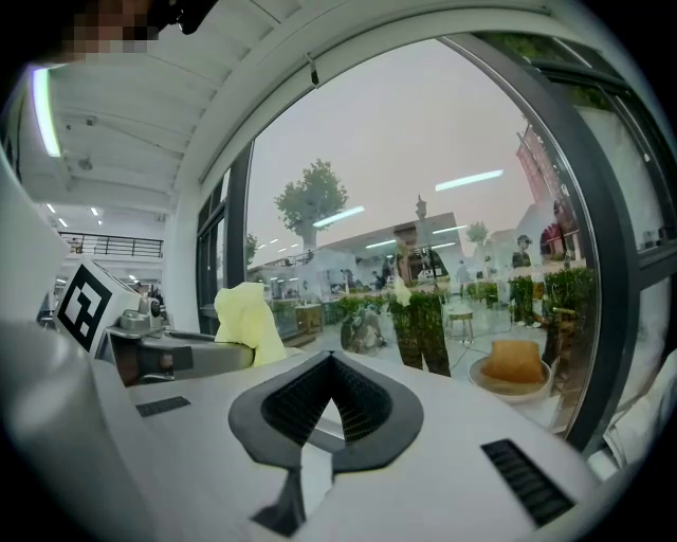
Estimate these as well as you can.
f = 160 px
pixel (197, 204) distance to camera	1.71 metres.
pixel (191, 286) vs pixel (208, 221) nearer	Pixel (208, 221).
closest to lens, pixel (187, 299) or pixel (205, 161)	Pixel (205, 161).
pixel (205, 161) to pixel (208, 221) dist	0.77 metres.
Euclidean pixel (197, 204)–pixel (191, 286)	1.11 metres.
